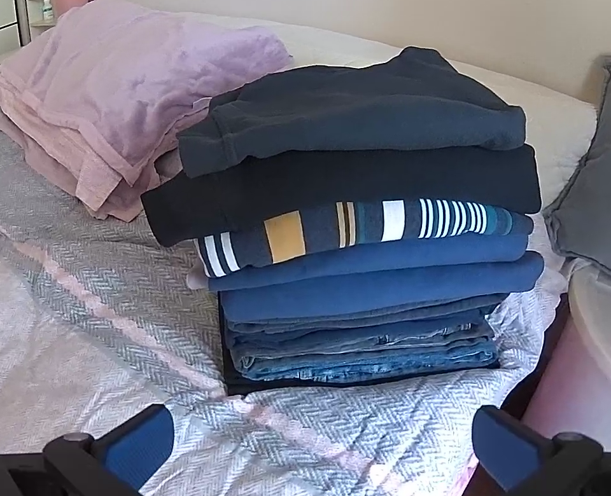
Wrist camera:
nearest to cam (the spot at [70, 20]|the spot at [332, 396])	the spot at [332, 396]
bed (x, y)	[13, 296]
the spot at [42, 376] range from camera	54.5cm
